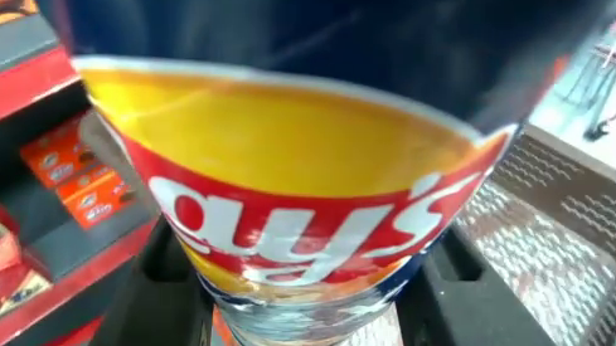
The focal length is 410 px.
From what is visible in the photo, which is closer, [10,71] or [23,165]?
[10,71]

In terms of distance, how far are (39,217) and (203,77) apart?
788mm

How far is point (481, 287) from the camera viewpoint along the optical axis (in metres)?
0.083

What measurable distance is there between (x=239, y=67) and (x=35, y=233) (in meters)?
0.779

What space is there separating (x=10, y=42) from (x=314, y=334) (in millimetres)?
481

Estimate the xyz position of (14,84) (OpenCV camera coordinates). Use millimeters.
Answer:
(-299, -90, 391)

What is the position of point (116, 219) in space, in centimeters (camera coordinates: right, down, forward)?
(-33.4, 8.2, 68.7)

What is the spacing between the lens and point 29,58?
1.311 feet

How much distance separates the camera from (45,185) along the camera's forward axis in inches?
27.17

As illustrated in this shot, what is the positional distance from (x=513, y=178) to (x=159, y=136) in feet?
1.606

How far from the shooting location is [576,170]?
16.82 inches

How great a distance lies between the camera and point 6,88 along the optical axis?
38.8cm

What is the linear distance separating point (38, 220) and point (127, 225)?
0.515 ft

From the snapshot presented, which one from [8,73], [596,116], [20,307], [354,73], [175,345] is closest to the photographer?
[354,73]

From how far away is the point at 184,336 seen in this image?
0.237 ft

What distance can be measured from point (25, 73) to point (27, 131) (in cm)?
34.2

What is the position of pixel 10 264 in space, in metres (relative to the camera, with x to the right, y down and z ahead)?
(-0.435, 0.135, 0.562)

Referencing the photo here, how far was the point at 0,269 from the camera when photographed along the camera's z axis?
0.556m

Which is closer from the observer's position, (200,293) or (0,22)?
(200,293)

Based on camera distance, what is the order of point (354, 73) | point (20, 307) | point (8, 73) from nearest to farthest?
point (354, 73), point (8, 73), point (20, 307)

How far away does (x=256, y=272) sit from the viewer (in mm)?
65

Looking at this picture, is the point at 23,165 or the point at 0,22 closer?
the point at 0,22

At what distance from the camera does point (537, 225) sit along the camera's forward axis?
46.9cm
